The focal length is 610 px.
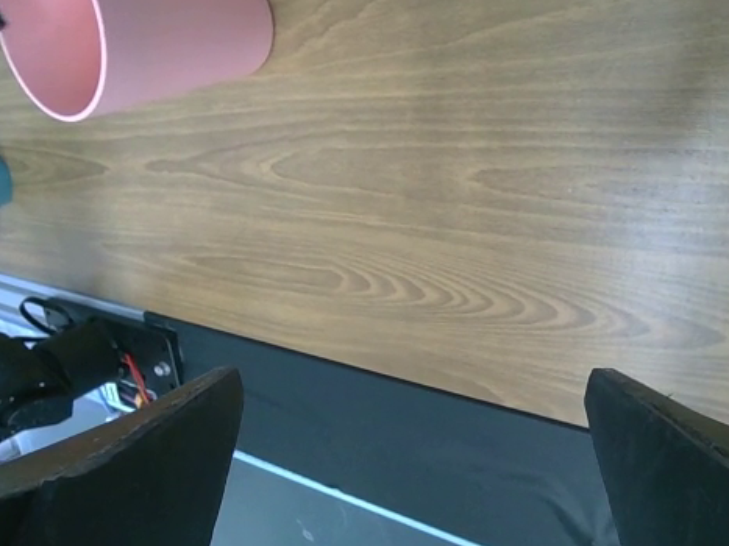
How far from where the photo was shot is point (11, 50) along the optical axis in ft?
1.090

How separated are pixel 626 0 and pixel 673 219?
0.104 metres

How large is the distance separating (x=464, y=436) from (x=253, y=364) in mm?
192

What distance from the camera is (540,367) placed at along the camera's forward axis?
35.9cm

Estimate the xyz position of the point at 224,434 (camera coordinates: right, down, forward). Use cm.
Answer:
(-3.1, 3.5, 13.5)

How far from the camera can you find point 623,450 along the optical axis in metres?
0.118

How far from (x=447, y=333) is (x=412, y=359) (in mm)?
37

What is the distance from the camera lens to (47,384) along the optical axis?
1.746ft

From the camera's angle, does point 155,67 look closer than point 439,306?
Yes

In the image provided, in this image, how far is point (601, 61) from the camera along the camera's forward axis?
0.289 metres

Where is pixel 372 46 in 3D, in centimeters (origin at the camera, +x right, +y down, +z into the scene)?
(0.5, -13.0, 35.7)

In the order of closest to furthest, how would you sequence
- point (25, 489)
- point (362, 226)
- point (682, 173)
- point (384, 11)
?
point (25, 489) → point (682, 173) → point (384, 11) → point (362, 226)

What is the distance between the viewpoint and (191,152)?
18.54 inches

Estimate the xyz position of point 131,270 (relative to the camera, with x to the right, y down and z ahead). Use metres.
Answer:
(-0.208, -0.001, 0.566)

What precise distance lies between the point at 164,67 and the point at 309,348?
0.224 meters

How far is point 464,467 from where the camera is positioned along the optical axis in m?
0.412

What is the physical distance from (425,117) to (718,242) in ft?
0.557

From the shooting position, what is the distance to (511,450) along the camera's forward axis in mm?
387

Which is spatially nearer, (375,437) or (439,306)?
(439,306)

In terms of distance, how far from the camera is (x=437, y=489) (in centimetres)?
43.3

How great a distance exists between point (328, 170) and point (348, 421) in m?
0.190

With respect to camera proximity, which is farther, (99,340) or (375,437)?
(99,340)

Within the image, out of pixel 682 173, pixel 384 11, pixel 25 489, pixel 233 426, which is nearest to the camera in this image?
pixel 25 489
